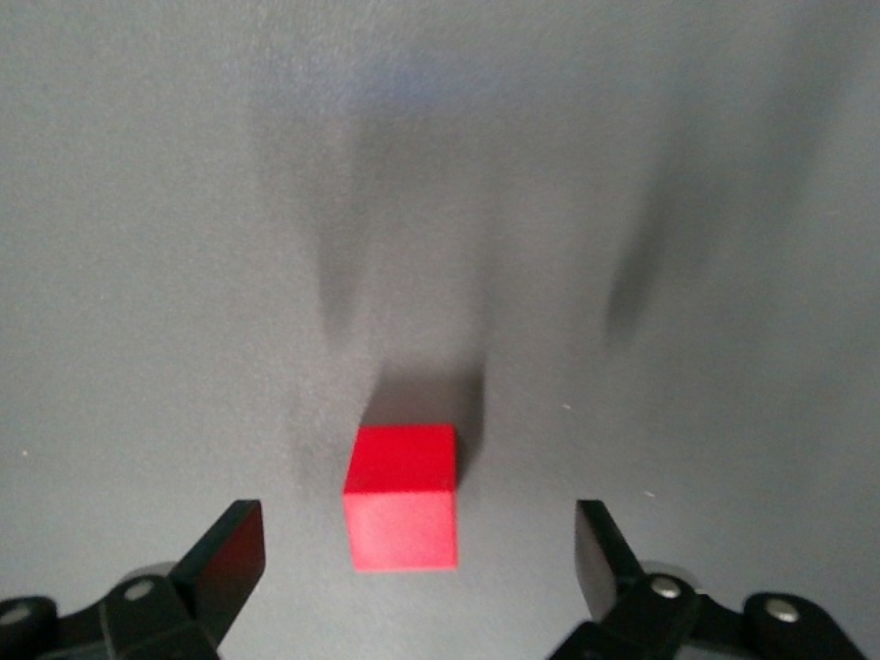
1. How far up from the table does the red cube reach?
3.4 cm
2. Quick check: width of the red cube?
3.4 cm
